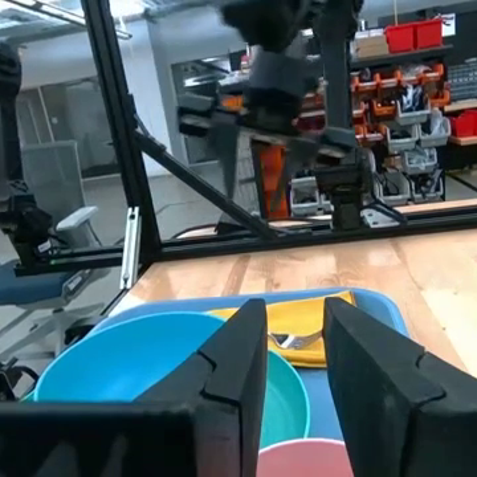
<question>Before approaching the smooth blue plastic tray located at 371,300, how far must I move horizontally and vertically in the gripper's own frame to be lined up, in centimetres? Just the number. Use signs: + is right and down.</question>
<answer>(12.4, 17.6)</answer>
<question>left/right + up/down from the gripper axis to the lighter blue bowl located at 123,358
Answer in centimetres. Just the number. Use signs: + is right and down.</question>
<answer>(-12.3, 17.3)</answer>
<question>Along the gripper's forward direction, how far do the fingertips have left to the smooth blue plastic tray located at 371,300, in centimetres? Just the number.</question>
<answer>33.3</answer>
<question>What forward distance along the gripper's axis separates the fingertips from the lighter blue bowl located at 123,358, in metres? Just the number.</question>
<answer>0.220</answer>
